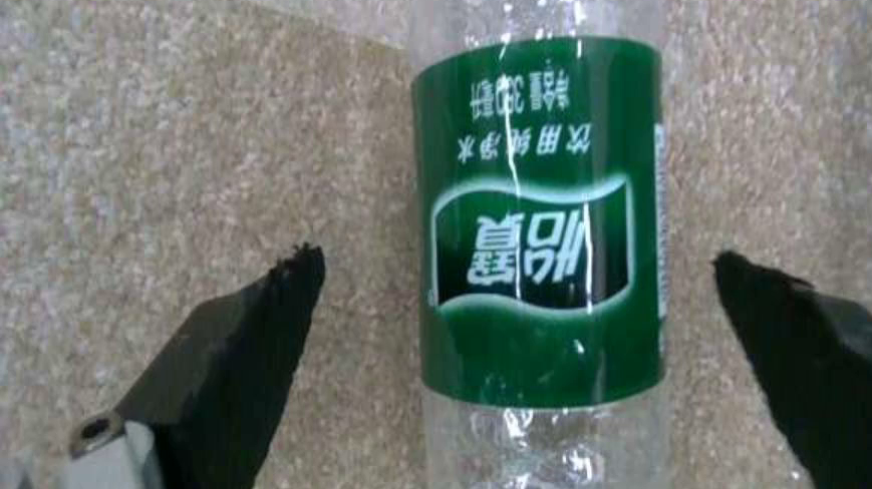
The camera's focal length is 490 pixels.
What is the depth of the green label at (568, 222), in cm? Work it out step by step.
Real size ≈ 5.2 cm
Edges: (422, 227), (663, 219)
Size in pixels = √((663 - 422)² + (227 - 219)²) = 241 px
Depth = focal length · real size / size in pixels = 490 · 5.2 / 241 = 10.6 cm
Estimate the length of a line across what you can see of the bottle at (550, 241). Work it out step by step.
Real size ≈ 5.3 cm
Edges: (424, 245), (665, 239)
Size in pixels = √((665 - 424)² + (245 - 239)²) = 241 px
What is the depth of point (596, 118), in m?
0.097
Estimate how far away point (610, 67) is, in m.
0.098
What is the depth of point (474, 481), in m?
0.107
